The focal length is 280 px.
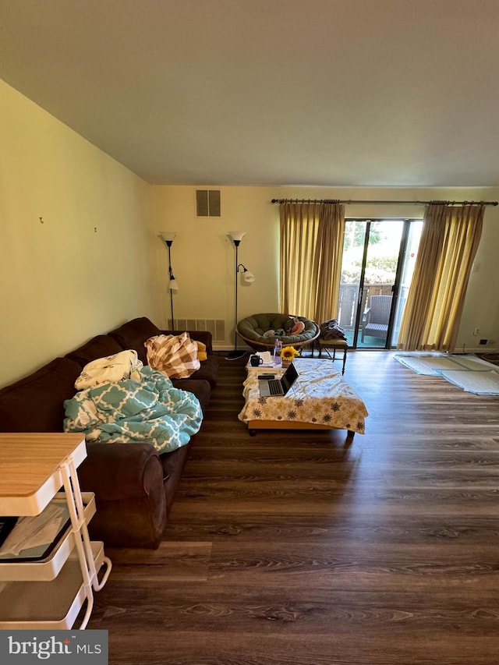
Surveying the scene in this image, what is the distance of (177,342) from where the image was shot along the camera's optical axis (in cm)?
300

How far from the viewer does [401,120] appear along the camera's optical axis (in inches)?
76.3

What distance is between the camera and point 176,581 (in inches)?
53.9

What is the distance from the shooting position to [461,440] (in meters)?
2.47

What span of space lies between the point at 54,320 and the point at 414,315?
4.76m

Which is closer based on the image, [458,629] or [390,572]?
[458,629]

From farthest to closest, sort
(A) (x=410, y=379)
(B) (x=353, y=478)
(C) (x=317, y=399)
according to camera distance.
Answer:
(A) (x=410, y=379) → (C) (x=317, y=399) → (B) (x=353, y=478)

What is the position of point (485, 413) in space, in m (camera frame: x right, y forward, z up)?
(2.47, 2.89, -0.85)

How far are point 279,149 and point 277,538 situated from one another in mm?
3023

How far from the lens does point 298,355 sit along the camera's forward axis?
3.47 metres

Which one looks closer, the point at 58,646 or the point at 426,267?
the point at 58,646

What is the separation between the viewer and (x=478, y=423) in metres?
2.72

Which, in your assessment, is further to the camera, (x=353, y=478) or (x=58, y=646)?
(x=353, y=478)

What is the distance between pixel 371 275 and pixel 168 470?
4.13 metres

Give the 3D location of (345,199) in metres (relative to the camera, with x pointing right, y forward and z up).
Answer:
(1.43, 4.10, 1.99)

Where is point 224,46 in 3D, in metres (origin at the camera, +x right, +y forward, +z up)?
(-0.12, 1.25, 1.30)

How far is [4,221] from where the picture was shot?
159 cm

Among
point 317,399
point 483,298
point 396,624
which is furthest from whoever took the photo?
point 483,298

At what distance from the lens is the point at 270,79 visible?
150 cm

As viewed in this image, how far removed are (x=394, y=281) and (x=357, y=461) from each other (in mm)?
3297

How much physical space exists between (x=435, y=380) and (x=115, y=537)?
12.6 feet

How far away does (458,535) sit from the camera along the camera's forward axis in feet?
5.35

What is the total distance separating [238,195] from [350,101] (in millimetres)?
2578
